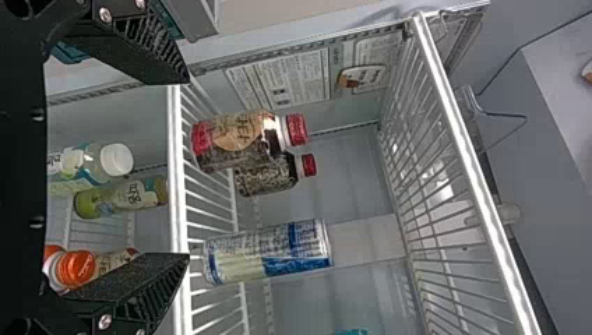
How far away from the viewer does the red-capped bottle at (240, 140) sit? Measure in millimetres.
329 mm
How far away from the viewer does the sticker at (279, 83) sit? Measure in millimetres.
449 mm
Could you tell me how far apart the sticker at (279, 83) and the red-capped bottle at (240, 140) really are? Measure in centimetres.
15.7 cm
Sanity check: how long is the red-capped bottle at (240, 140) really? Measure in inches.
5.0 in
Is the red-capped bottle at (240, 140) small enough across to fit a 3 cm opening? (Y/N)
N
